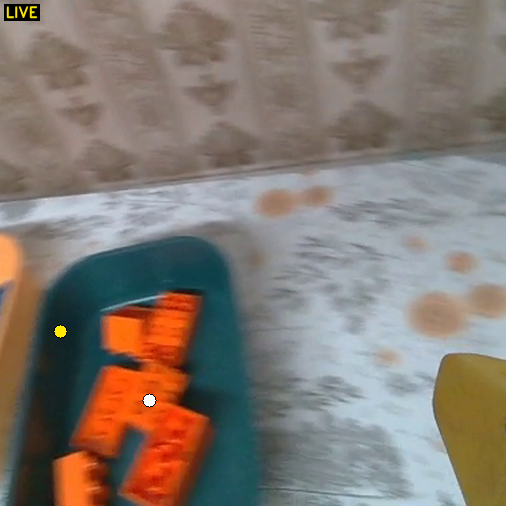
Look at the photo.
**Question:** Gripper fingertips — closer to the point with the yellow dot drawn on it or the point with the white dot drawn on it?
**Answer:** point with the white dot drawn on it

